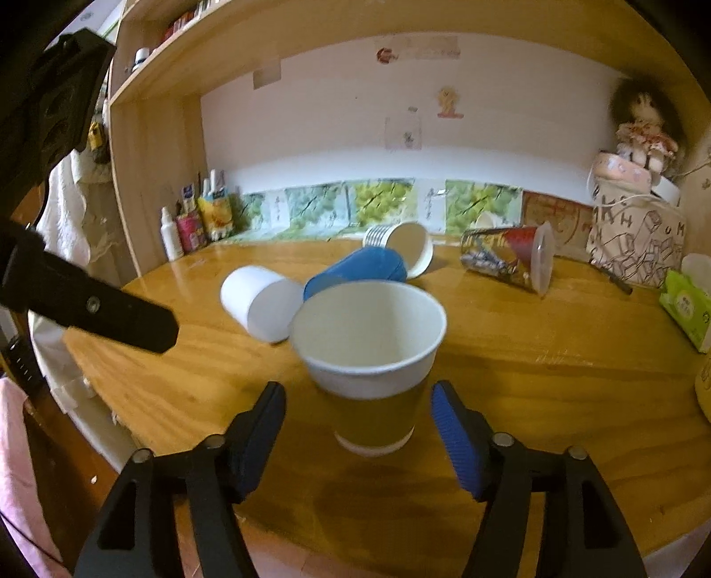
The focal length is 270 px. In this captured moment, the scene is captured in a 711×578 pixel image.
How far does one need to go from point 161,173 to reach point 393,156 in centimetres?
55.2

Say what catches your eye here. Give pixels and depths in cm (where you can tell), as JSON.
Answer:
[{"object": "brown paper cup", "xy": [371, 356]}, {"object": "counter", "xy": [556, 378], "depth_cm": 17.3}]

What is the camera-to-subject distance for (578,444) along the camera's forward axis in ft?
0.40

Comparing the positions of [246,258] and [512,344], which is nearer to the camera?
[512,344]

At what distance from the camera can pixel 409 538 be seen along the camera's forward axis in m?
0.10

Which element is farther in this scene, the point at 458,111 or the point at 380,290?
the point at 458,111

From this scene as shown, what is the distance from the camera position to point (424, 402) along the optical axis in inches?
6.92

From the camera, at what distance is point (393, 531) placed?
10.3 centimetres

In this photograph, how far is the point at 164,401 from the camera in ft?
0.59

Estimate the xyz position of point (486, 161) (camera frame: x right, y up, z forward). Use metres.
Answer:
(0.236, 0.286, 0.416)

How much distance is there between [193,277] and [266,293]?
30.1 cm

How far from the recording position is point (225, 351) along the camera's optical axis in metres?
0.24

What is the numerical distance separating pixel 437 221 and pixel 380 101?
0.27 meters

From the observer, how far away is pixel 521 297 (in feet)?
0.92

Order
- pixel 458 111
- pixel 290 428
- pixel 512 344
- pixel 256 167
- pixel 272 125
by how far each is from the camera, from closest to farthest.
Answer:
pixel 290 428 < pixel 512 344 < pixel 458 111 < pixel 272 125 < pixel 256 167

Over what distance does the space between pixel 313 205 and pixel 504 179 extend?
411 mm

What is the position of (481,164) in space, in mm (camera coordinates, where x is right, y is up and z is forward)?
(228, 281, 423)

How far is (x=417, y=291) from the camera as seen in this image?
134mm
